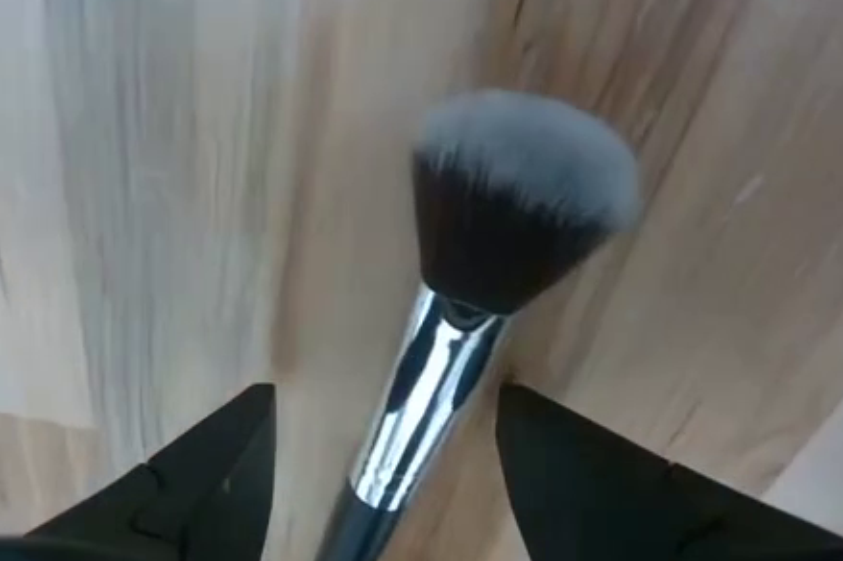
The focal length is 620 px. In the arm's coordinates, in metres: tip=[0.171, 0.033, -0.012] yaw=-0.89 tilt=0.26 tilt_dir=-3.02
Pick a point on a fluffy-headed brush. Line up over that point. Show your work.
Fluffy-headed brush: pixel (473, 302)
Where the gripper would land: (392, 414)
Offset right in the picture ≈ 0.012 m
Offset up in the picture ≈ 0.025 m
Picture right, in the arm's axes = (cos(yaw), sin(yaw)) = (cos(-0.89), sin(-0.89)) = (0.629, -0.777)
Picture up, in the arm's axes = (-sin(yaw), cos(yaw)) = (0.777, 0.629)
Move = offset right * picture right + offset up * picture up = 0.012 * (0.629, -0.777) + 0.025 * (0.777, 0.629) = (0.027, 0.006) m
Goal = tip + move = (0.171, 0.033) + (0.027, 0.006) = (0.198, 0.039) m
Distance to move = sqrt(0.027^2 + 0.006^2) = 0.028 m
Lined up already (within 0.02 m)? 0.028 >= 0.02, so no
